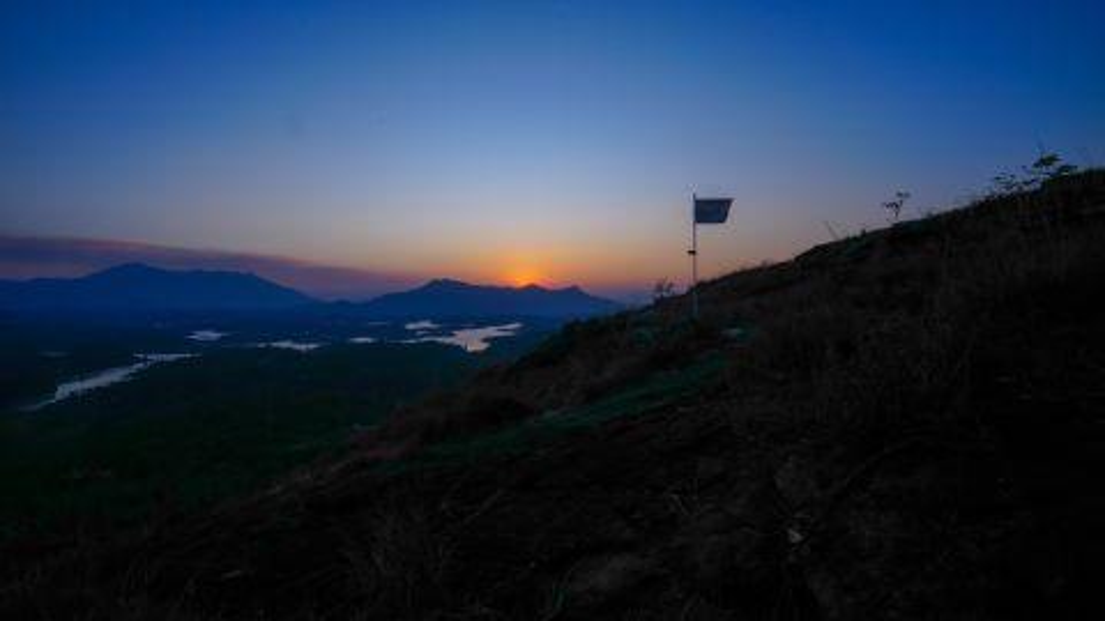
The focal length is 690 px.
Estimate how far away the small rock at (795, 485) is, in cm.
324.4
